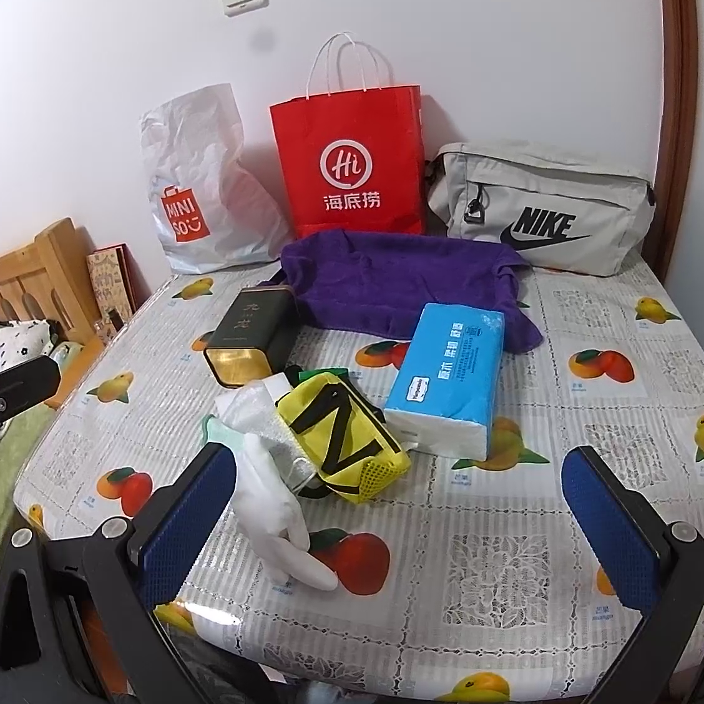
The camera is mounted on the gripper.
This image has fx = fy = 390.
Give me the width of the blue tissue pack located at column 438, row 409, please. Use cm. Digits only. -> 8.6
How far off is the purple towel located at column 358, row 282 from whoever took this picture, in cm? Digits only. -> 57.1
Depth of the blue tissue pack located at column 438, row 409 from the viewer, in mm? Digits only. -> 310
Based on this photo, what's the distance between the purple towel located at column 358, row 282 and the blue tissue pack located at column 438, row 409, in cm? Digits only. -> 31.1
